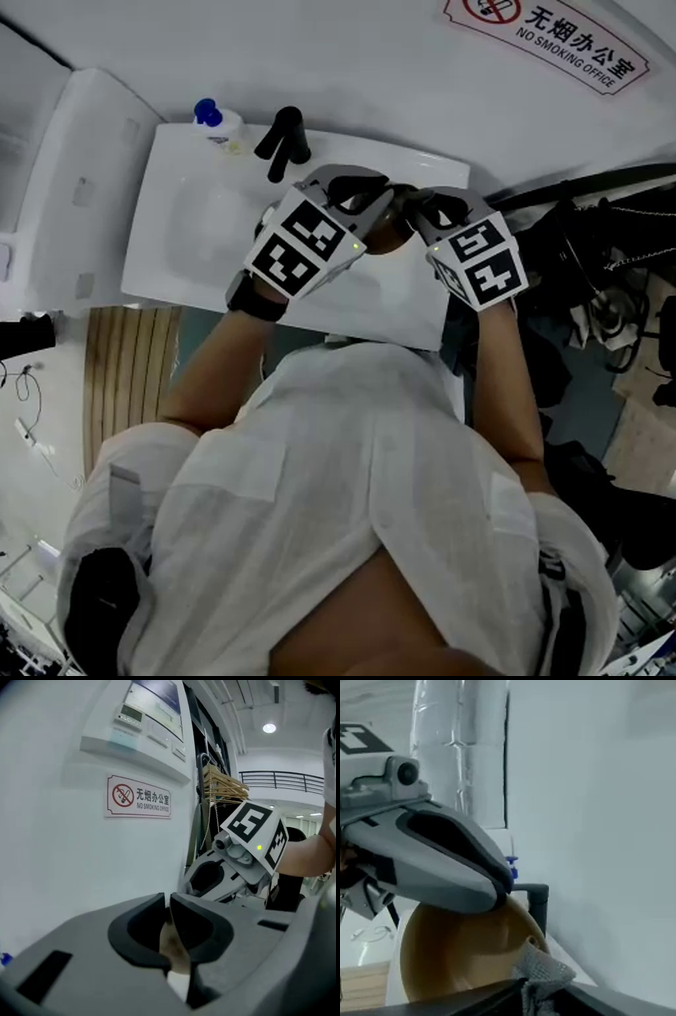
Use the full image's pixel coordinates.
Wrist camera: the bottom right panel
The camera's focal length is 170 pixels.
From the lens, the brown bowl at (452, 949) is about 133 mm away.
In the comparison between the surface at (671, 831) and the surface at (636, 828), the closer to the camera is the surface at (671, 831).
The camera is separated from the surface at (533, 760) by 518 mm.
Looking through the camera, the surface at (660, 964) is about 146 mm away.
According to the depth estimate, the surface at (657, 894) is 172 mm from the camera.
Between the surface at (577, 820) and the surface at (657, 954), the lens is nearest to the surface at (657, 954).
